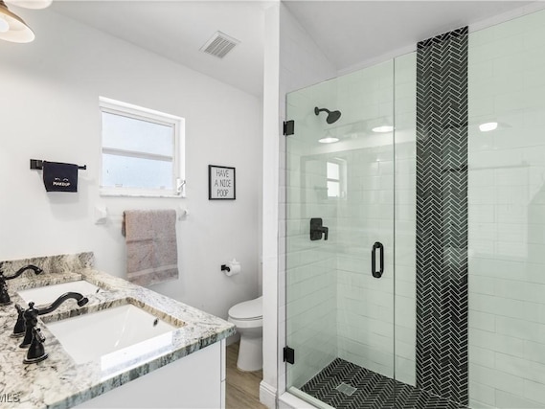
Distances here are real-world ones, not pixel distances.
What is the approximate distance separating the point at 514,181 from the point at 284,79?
4.79 ft

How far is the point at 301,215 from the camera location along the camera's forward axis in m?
1.98

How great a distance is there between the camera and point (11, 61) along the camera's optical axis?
1.49 m

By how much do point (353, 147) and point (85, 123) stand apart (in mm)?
1797

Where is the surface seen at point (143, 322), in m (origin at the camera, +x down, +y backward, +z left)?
(0.45, -1.07, 0.49)

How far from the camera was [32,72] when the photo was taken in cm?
156

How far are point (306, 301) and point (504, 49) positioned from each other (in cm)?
196

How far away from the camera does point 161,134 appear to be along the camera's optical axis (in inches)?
89.1

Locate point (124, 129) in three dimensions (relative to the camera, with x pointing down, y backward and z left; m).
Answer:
(-0.54, -2.04, 1.08)

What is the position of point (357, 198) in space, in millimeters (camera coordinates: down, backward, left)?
(-42, -2159, -623)

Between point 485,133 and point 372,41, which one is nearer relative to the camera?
point 485,133

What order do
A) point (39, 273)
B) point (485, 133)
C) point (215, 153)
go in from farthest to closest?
point (215, 153) → point (485, 133) → point (39, 273)

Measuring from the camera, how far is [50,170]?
157 cm

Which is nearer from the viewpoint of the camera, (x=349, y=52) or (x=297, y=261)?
(x=297, y=261)

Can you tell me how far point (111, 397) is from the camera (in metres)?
0.66

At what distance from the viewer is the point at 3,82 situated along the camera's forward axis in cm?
146

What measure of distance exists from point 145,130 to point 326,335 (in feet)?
6.76

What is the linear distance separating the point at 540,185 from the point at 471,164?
339mm

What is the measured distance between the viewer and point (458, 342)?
1.90 metres

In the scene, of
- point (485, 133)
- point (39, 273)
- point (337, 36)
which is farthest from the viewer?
point (337, 36)

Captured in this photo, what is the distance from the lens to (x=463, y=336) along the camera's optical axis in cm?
189

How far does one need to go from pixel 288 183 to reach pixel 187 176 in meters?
0.92

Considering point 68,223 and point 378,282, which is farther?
point 378,282
